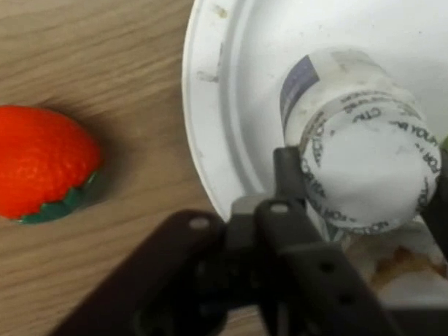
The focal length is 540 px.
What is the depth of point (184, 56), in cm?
20.9
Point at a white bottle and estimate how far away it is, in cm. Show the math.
Position in the image: (355, 127)
Endpoints: (301, 161), (420, 114)
Apparent size = sqrt((420 - 301)**2 + (161 - 114)**2) = 128 px
Real size ~ 3.4 cm
Depth = focal length * real size / apparent size = 540 * 3.4 / 128 = 14.3 cm
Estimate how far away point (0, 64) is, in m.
0.228
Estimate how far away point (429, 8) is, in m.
0.220
